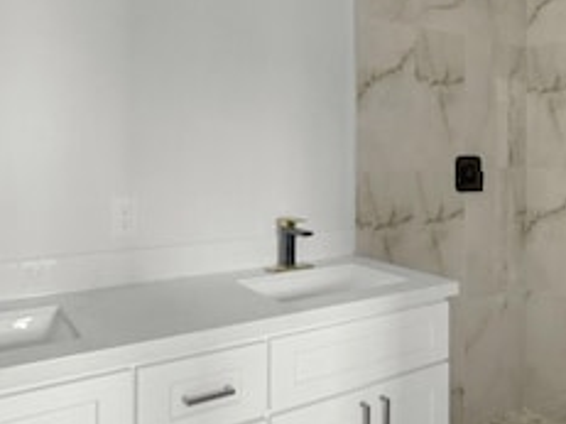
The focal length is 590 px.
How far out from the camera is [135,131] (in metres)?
1.79

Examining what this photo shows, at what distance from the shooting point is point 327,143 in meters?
2.12

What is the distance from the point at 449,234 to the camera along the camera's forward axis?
96.8 inches

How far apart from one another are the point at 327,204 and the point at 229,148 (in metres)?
0.44

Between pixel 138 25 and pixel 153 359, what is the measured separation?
3.14 feet

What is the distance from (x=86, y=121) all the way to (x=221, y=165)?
421mm

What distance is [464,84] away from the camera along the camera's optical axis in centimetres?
243

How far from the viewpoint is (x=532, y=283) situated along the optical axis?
8.77 feet

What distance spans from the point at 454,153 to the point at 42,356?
1771 mm

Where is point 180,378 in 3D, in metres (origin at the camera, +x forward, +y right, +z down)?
(1.38, -0.20, 0.35)

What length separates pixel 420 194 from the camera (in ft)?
7.73

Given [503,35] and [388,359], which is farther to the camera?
[503,35]

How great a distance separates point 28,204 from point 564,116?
6.91 ft

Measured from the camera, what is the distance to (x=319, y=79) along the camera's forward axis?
2.08m

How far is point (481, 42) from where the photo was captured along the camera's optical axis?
2.45 m

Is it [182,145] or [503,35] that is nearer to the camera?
[182,145]

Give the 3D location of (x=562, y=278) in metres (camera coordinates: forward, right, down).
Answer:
(2.53, 1.27, 0.29)

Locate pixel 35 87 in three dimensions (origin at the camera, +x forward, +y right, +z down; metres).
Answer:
(1.65, -0.63, -0.34)

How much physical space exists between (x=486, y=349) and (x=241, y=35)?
5.73ft

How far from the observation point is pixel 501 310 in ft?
8.71

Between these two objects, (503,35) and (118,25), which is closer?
(118,25)
